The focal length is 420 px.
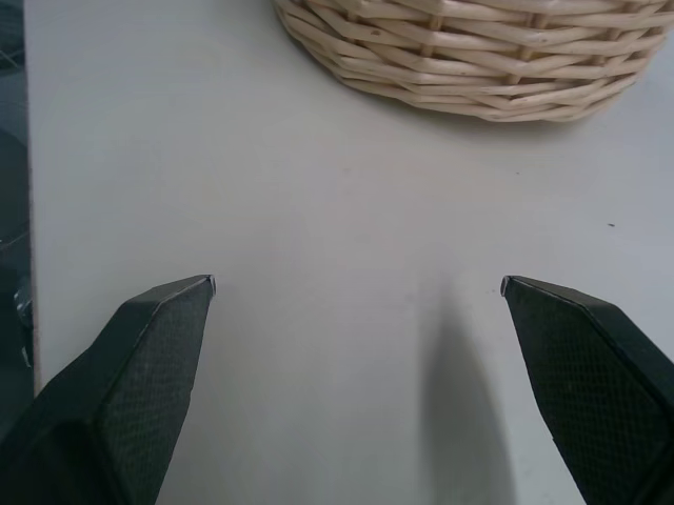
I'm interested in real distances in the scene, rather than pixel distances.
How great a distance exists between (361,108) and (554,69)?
2.90 inches

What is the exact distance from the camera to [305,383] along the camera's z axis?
10.1 cm

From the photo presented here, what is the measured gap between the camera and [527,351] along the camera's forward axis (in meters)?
0.091

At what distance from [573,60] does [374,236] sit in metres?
0.099

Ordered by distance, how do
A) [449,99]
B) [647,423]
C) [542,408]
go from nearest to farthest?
[647,423] → [542,408] → [449,99]

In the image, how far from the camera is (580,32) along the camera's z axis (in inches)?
5.50

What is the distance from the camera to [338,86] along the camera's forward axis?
7.20 inches

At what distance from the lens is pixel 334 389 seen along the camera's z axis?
0.102 metres

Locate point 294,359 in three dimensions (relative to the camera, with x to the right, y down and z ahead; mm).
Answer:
(-10, 27, 104)

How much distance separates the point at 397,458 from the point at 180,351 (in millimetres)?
54

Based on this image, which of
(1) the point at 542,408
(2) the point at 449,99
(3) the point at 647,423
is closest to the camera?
(3) the point at 647,423

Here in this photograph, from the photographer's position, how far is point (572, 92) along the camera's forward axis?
15.9 centimetres

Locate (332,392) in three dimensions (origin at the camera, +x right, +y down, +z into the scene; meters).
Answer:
(0.000, 0.035, 0.101)

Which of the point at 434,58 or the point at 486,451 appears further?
the point at 434,58

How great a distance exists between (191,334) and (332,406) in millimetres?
38

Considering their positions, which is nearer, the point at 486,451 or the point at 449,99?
the point at 486,451

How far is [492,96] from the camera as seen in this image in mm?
158

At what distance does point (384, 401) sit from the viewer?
0.334 feet

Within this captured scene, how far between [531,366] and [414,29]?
11.6 centimetres

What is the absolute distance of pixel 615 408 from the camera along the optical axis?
0.207 ft

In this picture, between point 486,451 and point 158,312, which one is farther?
point 486,451

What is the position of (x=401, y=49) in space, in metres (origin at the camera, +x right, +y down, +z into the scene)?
(0.026, -0.074, 0.152)
